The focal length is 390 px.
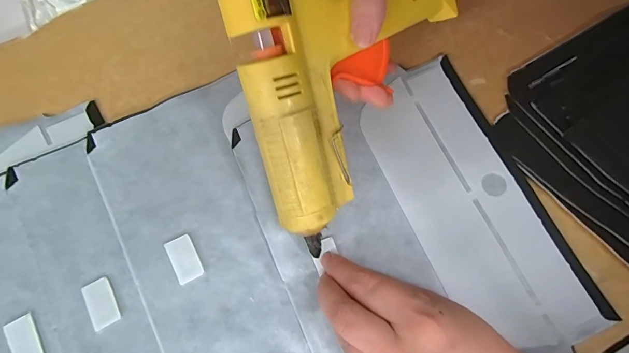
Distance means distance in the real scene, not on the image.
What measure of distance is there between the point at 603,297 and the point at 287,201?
232 mm

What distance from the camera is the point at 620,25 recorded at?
0.328m

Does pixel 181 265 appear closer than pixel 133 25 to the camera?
Yes

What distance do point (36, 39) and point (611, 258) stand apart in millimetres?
504

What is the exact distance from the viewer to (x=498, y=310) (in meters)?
0.276

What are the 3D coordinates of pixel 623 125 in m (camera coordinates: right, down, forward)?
(0.231, -0.038, 0.291)

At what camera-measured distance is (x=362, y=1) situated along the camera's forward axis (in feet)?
0.721

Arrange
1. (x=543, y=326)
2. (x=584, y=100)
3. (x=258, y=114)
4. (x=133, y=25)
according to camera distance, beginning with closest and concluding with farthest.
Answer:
(x=258, y=114) < (x=543, y=326) < (x=584, y=100) < (x=133, y=25)

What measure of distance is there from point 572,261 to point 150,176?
0.323 meters

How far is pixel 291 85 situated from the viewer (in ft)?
0.711

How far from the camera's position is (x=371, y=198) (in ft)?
0.983

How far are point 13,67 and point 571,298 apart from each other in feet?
1.579

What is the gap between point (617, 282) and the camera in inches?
10.82

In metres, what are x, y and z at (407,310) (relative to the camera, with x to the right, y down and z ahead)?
(0.053, 0.076, 0.220)

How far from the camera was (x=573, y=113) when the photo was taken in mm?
297

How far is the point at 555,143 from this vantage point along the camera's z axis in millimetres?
298

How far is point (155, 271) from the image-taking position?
279 mm

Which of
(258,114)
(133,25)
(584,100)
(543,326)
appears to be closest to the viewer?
(258,114)

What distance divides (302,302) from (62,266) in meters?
0.177

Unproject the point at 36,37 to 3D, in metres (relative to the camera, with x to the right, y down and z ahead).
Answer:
(-0.250, -0.125, 0.349)

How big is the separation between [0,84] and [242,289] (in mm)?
274

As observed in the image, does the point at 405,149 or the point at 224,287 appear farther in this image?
the point at 405,149

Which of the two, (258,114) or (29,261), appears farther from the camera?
(29,261)
